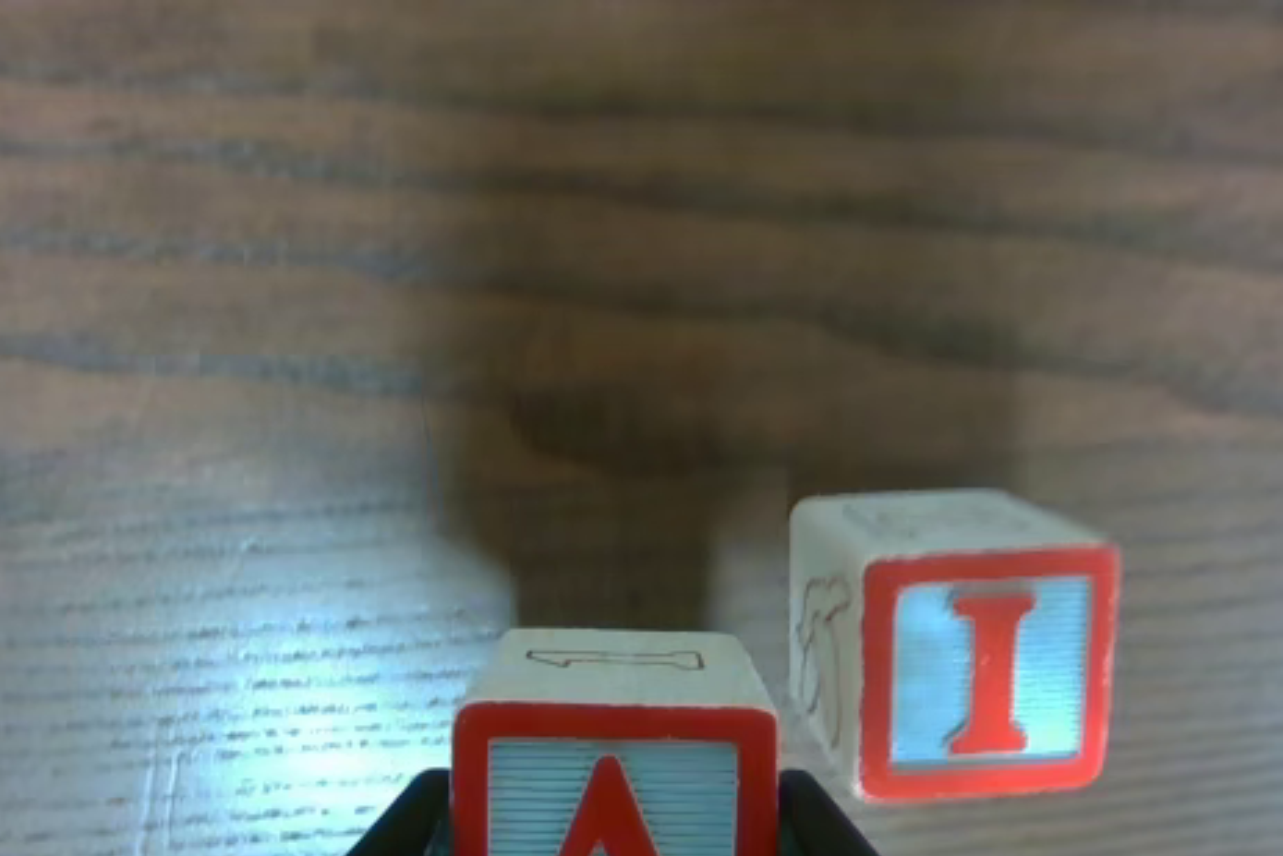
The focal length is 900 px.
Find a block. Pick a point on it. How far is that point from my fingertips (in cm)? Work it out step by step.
Where the fingertips would meet: pixel (597, 817), depth ≈ 9.5 cm
Block: pixel (613, 735), depth ≈ 8.6 cm
Ahead = object depth − fingertip depth = 8.6 − 9.5 = -0.9 cm
Right of the fingertips ≈ 0.2 cm
Down from the fingertips ≈ -1.1 cm
Straight-line distance = √(ahead² + right² + down²) = √((-0.9)² + 0.2² + (-1.1)²) = 1.4 cm
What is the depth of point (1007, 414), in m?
0.13
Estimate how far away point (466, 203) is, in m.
0.12
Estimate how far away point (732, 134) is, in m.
0.12
